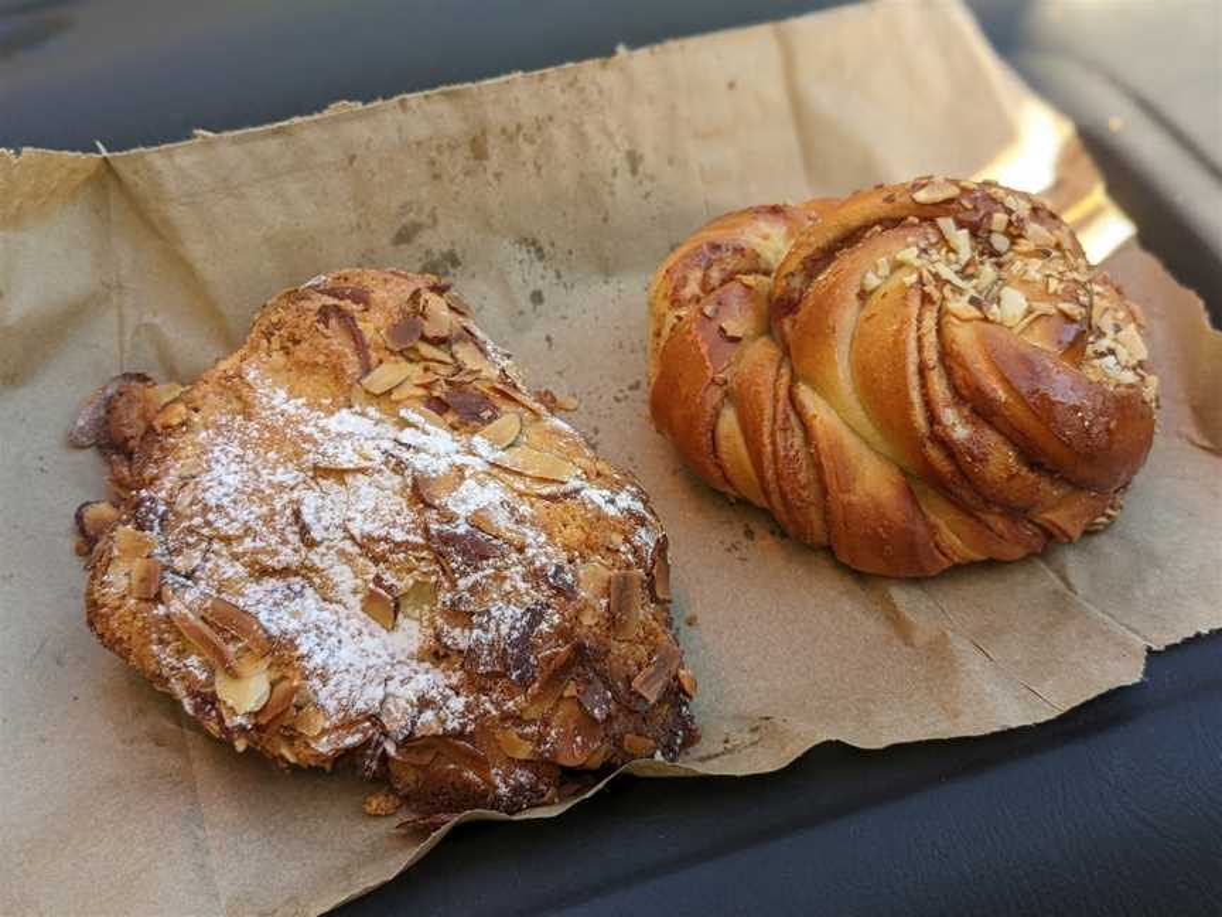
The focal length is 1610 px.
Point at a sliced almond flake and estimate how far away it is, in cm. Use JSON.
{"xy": [535, 463], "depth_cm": 35.2}
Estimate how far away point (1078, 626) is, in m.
0.378
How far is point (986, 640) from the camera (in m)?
0.379
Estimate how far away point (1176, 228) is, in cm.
46.2
